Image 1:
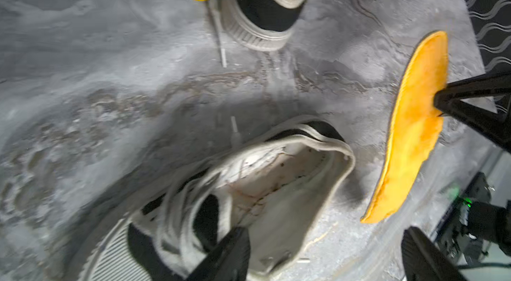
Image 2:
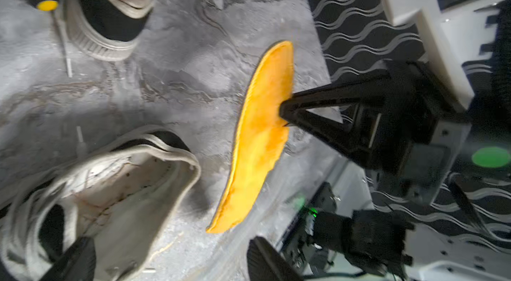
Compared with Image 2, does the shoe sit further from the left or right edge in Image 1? left
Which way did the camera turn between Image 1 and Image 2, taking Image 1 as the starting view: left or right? right
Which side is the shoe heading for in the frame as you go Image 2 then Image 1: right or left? right
